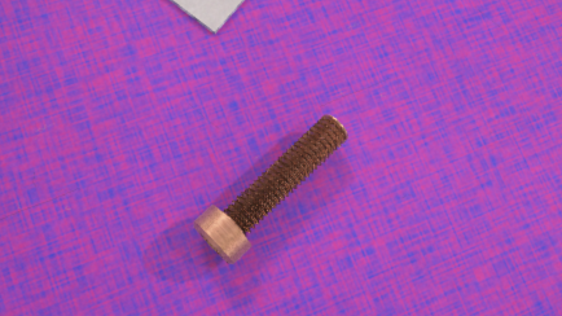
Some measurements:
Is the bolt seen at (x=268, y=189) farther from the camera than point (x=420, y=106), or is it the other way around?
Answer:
point (x=420, y=106)
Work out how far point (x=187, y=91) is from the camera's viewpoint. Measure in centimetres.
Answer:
30.4 cm
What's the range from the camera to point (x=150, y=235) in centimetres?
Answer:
28.2 cm
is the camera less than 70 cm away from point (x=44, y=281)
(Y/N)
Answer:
Y
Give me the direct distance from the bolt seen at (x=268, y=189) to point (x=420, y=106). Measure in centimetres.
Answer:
11.5 cm
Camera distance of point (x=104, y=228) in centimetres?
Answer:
27.9 cm
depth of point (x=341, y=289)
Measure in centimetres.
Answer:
28.9 cm
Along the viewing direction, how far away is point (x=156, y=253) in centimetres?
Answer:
28.0 cm
